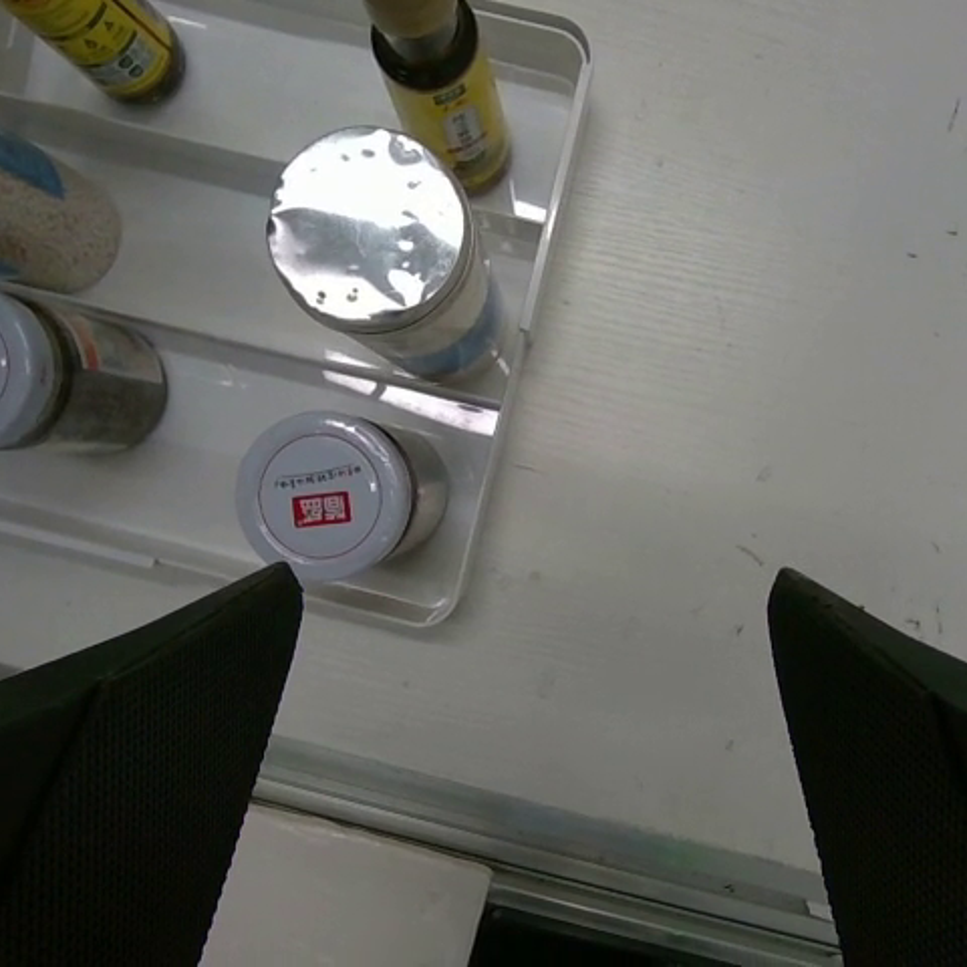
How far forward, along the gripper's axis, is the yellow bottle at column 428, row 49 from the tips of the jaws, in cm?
~18.9 cm.
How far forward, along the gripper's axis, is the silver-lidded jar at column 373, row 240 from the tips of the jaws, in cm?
~11.5 cm.
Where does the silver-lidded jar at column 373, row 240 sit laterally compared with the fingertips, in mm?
48 mm to the left.
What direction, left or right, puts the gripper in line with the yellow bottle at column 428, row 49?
Left.
